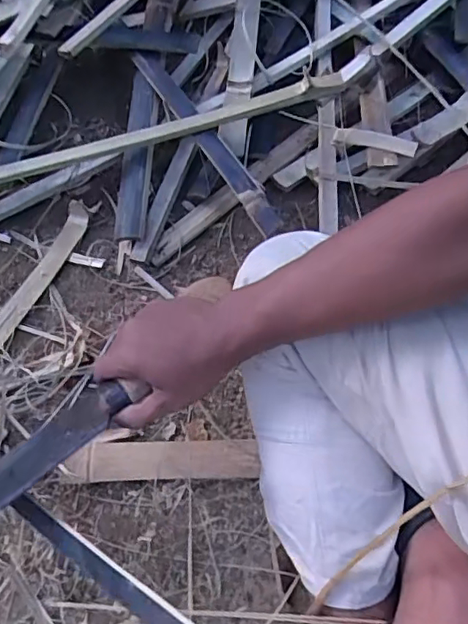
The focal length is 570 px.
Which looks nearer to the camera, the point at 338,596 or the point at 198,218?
the point at 338,596

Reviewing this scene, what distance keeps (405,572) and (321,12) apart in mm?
762

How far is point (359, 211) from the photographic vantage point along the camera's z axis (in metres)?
0.794

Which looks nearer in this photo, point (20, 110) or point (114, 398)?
point (114, 398)

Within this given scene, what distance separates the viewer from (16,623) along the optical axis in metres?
0.565

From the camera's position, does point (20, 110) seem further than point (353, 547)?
Yes

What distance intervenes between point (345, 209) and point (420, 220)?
40.2 cm

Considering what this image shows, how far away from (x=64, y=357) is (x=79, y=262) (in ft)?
0.450

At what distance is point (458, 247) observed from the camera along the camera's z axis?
14.77 inches

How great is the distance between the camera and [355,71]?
2.390 feet

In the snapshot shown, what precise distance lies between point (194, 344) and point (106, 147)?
39.4 centimetres

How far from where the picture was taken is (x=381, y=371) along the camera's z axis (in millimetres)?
447

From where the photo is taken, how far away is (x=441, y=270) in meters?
0.388

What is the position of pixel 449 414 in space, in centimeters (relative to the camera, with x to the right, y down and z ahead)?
(15.9, 7.5, 42.1)

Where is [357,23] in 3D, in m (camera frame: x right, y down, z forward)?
(0.175, -0.408, 0.790)

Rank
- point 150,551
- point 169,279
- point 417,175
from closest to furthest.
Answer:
point 150,551 < point 169,279 < point 417,175

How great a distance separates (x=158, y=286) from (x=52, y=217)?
0.624ft

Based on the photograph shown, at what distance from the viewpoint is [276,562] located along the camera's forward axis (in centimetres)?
59.2

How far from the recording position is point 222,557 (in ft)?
1.945

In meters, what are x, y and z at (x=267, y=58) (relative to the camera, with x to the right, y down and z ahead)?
(0.048, -0.362, 0.796)

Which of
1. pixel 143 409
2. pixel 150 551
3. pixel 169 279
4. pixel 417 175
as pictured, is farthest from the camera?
pixel 417 175

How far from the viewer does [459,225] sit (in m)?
0.367

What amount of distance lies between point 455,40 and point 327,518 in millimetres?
710
